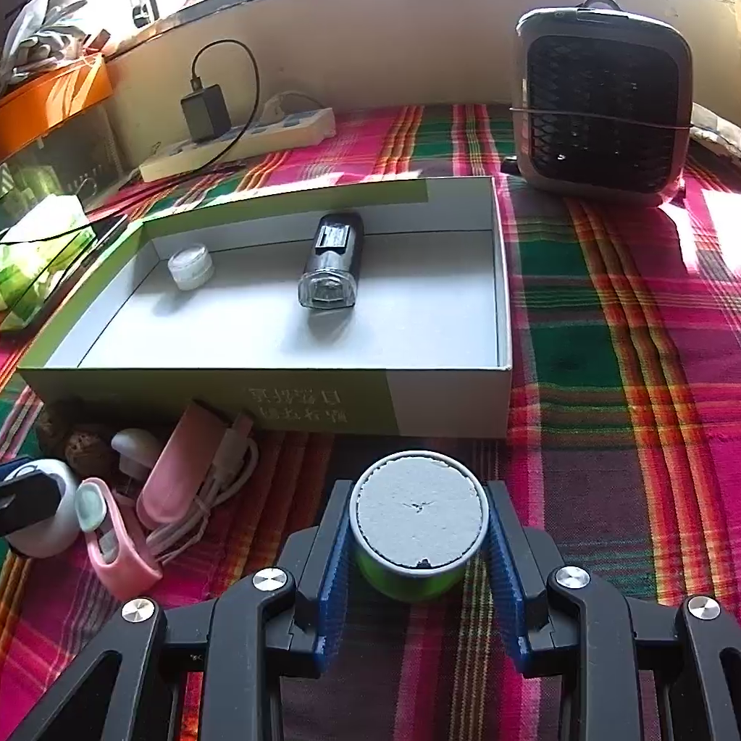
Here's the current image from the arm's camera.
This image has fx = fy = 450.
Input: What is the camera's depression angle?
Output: 45°.
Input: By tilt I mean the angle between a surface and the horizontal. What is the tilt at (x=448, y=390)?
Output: 89°.
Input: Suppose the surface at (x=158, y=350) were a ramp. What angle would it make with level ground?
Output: 1°.
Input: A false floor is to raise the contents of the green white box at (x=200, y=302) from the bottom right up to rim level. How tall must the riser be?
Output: 3.5 cm.
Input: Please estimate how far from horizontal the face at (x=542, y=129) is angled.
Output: 88°.
